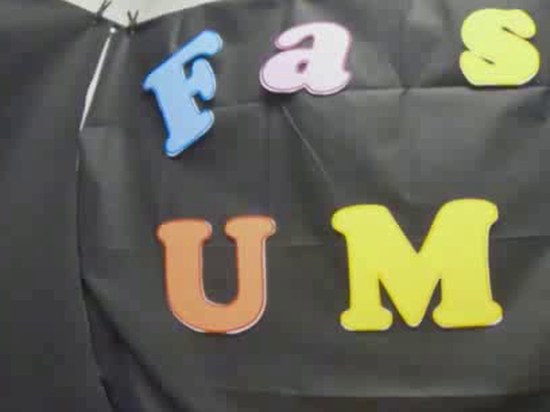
### Report the depth value at point 274,20. (in mm) No need to be exact. Format: JSON
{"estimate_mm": 1177}

### What's the range from the camera to point 347,3 (mm)? No need to be exact. Format: JSON
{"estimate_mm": 1096}

### Give the depth of point 390,63 relative to the camera. (in mm) No need to be exact. Format: JSON
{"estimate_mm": 998}

### how about point 314,329, is it farther than 580 millimeters from the camera
Format: JSON
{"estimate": true}

### distance from camera to point 403,107 (mm)? No need to be exact. Format: JSON
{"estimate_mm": 954}

